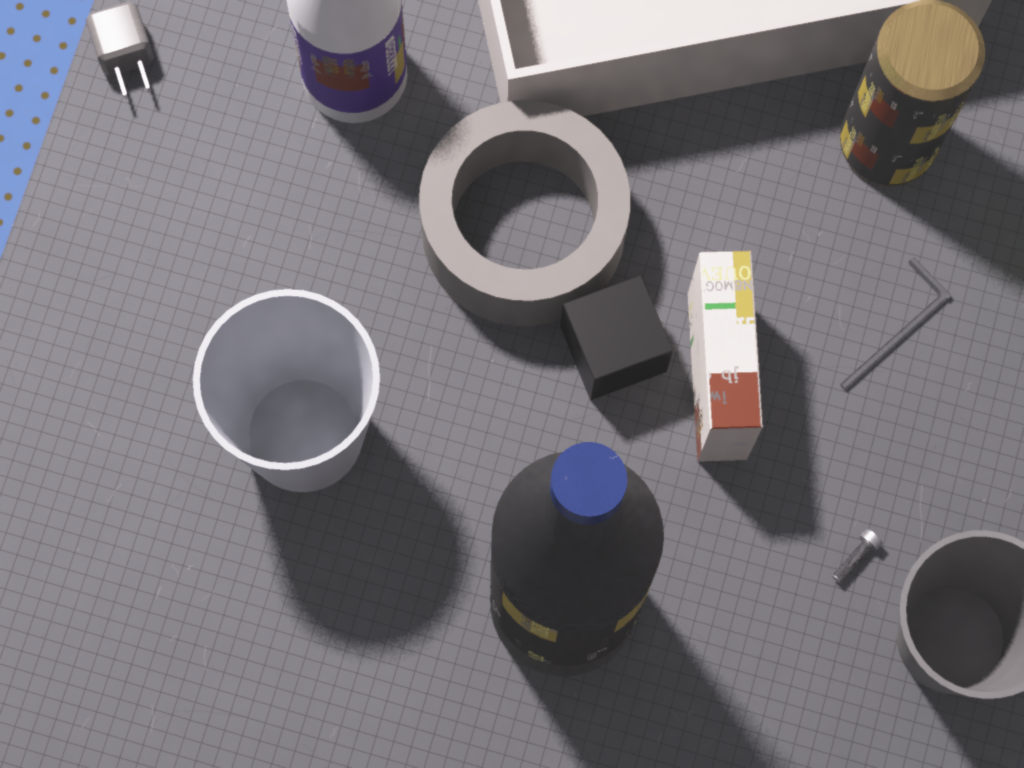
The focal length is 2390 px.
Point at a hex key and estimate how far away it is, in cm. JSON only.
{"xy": [904, 330], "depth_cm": 126.7}
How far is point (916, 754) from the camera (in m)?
1.215
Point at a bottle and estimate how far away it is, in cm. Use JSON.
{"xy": [572, 559], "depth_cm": 100.6}
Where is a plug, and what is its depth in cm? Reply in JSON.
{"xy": [120, 40], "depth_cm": 127.7}
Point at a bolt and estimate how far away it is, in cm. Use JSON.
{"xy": [858, 554], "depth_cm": 123.2}
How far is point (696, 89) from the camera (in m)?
1.295
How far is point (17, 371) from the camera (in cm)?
125.9
